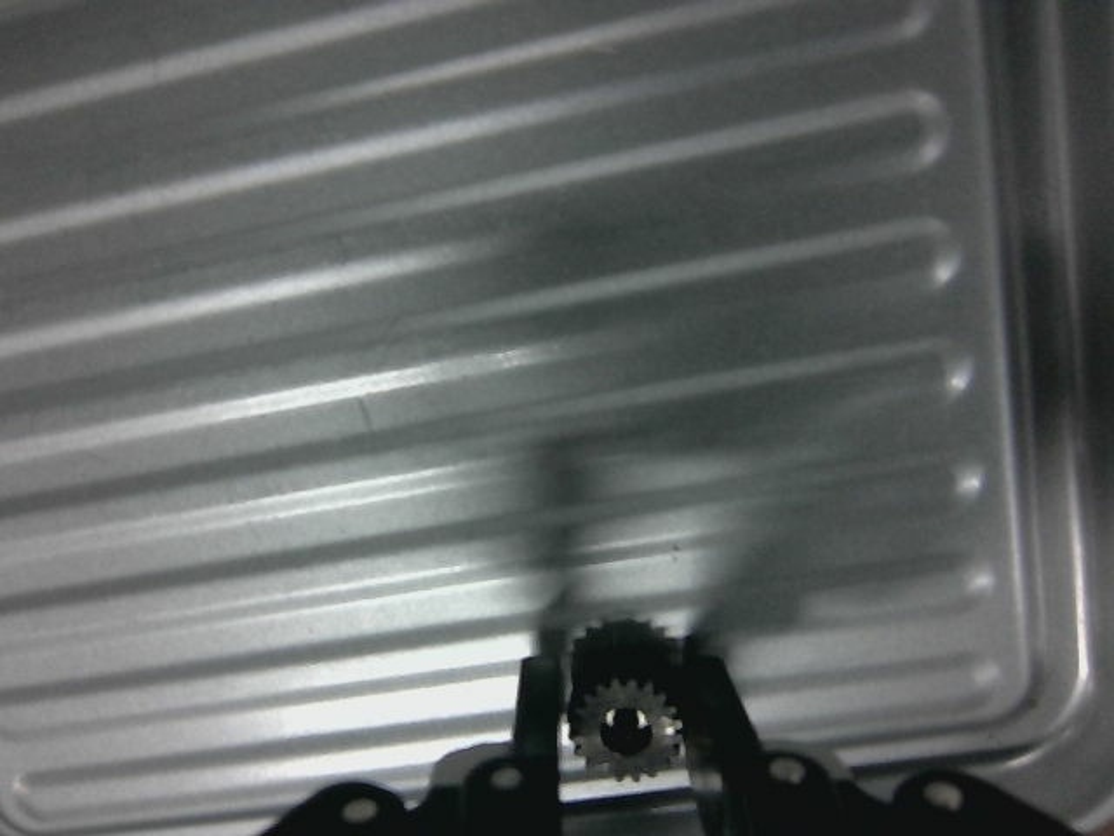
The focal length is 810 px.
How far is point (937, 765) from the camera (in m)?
0.159
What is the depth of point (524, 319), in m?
0.145
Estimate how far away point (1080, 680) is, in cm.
15.1
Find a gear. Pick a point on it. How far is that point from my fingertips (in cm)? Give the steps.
Where the fingertips would meet: at (620, 709), depth ≈ 16.0 cm
Gear: at (629, 735), depth ≈ 14.7 cm
Forward = object depth - fingertip depth = 14.7 - 16.0 = -1.3 cm
Right of the fingertips ≈ 0.1 cm
Down from the fingertips ≈ 0.0 cm
Total distance = √(forward² + right² + down²) = √((-1.3)² + 0.1² + 0.0²) = 1.3 cm
